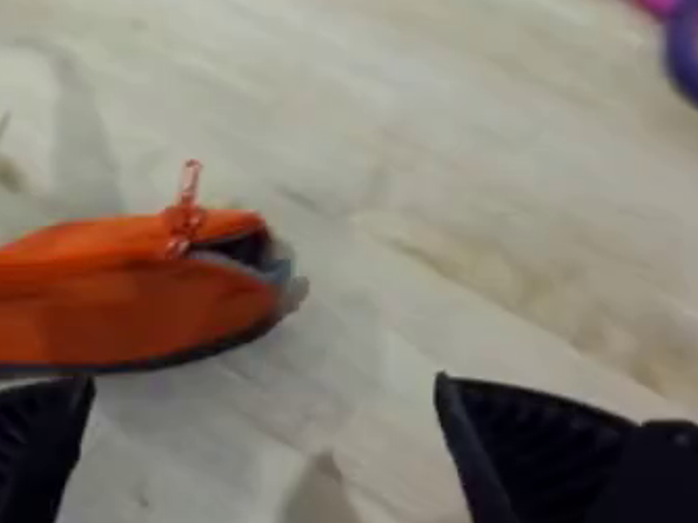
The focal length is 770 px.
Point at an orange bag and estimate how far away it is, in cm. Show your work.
Pixel: (115, 293)
Opposite edges: (70, 223), (123, 369)
Apparent size = √((123 - 70)² + (369 - 223)²) = 155 px
Real size ≈ 8.9 cm
Depth = focal length × real size / apparent size = 770 × 8.9 / 155 = 44.2 cm
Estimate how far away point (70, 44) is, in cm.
54.4
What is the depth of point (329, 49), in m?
0.504
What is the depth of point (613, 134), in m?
0.455
